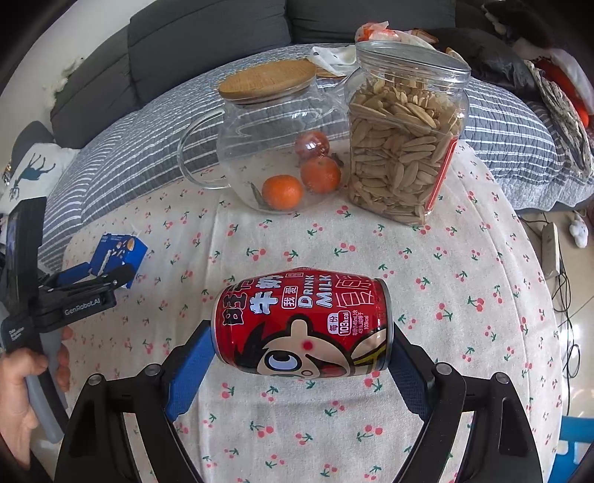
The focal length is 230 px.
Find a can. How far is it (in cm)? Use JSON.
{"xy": [297, 322], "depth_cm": 9.3}
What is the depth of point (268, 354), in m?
0.093
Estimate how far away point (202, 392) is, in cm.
15.5
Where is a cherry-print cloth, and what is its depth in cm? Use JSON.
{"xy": [471, 297], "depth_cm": 15.2}
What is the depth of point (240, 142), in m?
0.174
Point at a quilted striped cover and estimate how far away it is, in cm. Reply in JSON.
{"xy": [129, 161], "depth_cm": 29.7}
